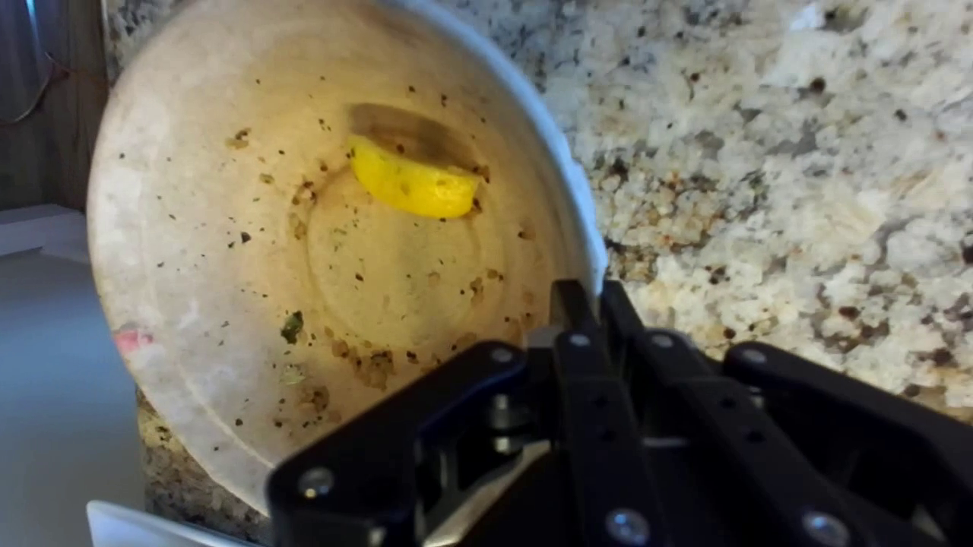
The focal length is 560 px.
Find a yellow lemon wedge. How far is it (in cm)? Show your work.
Location: (414, 185)
Opposite edges: (350, 162), (473, 203)
Size in pixels = √((473 − 350)² + (203 − 162)²) = 130 px
Real size ≈ 5.2 cm
Depth = focal length × real size / size in pixels = 560 × 5.2 / 130 = 22.4 cm
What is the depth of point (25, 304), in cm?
109.6
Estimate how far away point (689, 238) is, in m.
0.213
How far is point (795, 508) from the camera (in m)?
0.072
